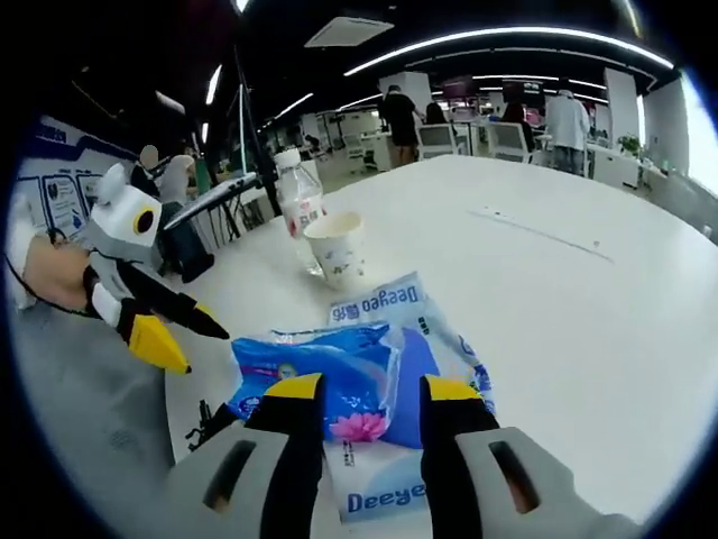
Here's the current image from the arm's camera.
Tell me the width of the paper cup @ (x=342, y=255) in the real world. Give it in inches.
2.2

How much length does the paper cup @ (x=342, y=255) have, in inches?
3.8

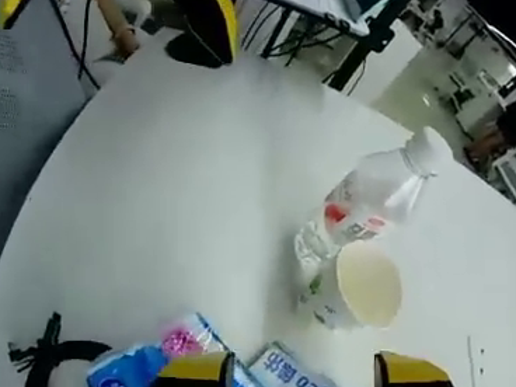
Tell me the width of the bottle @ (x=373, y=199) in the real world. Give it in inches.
2.1

